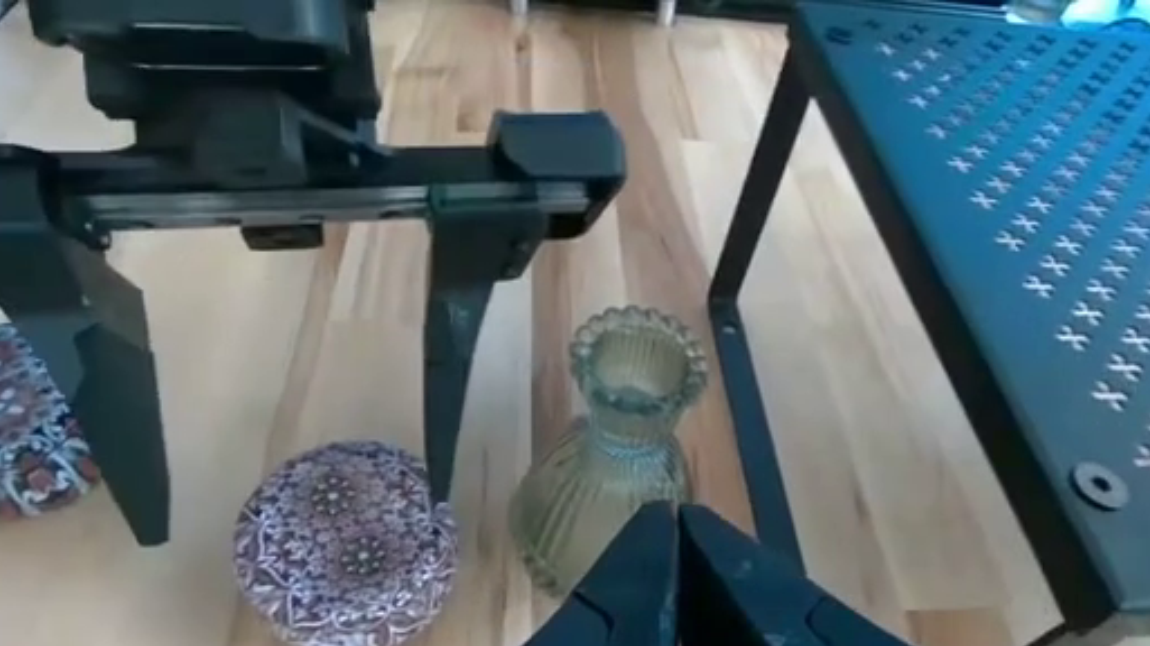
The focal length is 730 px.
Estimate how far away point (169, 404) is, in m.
0.274
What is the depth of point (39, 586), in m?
0.226
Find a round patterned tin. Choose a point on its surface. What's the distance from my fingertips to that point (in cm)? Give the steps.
Where the fingertips would meet: pixel (689, 531), depth ~ 10.9 cm
Round patterned tin: pixel (346, 541), depth ~ 21.0 cm
Forward = object depth - fingertip depth = 21.0 - 10.9 = 10.1 cm
Right of the fingertips ~ -9.0 cm
Down from the fingertips ~ 2.1 cm
Straight-line distance = sqrt(forward**2 + right**2 + down**2) = sqrt(10.1**2 + (-9.0)**2 + 2.1**2) = 13.7 cm
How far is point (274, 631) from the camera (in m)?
0.227
